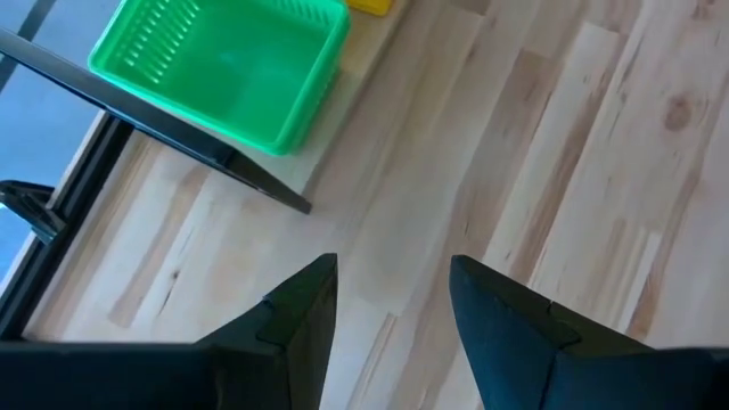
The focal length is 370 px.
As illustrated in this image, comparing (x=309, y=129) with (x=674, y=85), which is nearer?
(x=309, y=129)

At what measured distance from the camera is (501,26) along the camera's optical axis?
13.97 inches

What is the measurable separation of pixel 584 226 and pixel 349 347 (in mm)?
234

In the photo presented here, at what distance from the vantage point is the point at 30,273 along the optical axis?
340 millimetres

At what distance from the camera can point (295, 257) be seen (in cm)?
33.9

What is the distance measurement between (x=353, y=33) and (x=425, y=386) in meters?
0.310

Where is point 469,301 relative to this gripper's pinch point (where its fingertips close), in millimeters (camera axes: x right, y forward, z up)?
(15, -18, -4)

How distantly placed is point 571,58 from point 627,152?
10.1 centimetres

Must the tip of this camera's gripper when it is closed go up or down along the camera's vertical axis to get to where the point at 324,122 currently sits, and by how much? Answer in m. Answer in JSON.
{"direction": "up", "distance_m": 0.091}

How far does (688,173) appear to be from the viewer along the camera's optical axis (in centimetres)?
32.1

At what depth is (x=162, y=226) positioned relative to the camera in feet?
1.158

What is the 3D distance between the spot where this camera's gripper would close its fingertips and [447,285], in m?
0.229

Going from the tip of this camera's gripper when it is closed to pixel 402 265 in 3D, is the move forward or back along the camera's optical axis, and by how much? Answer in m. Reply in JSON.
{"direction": "forward", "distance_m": 0.221}

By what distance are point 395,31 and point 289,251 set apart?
237mm

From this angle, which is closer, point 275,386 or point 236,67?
point 275,386

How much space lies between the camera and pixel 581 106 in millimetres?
338

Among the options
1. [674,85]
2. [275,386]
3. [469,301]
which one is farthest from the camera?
[674,85]

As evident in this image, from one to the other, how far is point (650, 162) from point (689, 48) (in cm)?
11.6

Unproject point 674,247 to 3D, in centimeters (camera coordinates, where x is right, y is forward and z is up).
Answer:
(26.5, 31.4, -3.4)

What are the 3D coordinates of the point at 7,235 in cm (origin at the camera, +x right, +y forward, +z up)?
(-33.8, 34.3, -2.5)

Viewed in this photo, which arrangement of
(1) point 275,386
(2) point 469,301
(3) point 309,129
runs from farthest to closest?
(3) point 309,129 > (2) point 469,301 > (1) point 275,386

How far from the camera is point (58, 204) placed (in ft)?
1.133

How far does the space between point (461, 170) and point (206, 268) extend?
0.833 feet

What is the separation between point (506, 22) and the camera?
0.355 metres

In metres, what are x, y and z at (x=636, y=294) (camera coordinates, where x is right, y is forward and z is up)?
(0.229, 0.311, -0.073)

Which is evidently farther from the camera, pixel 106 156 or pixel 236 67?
pixel 106 156

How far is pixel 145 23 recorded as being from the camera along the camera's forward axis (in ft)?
0.908
